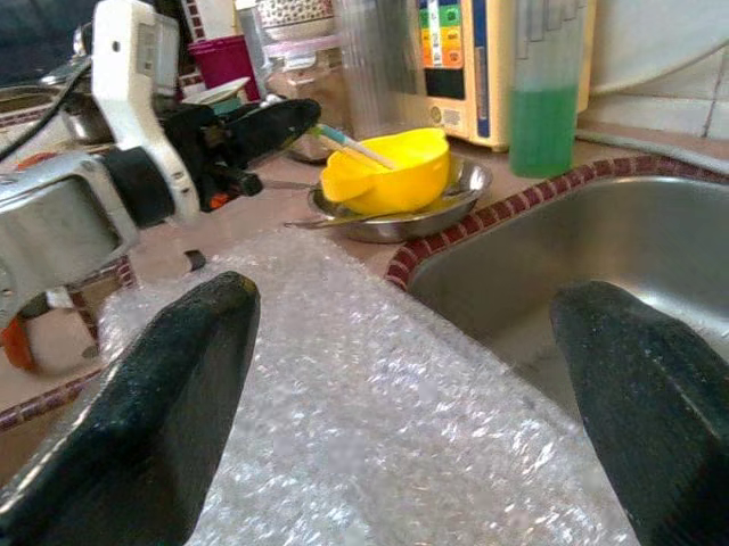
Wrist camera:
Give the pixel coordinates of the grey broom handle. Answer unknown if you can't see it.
unknown

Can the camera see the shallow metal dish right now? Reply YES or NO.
YES

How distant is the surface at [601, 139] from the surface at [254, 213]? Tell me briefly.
Approximately 387 mm.

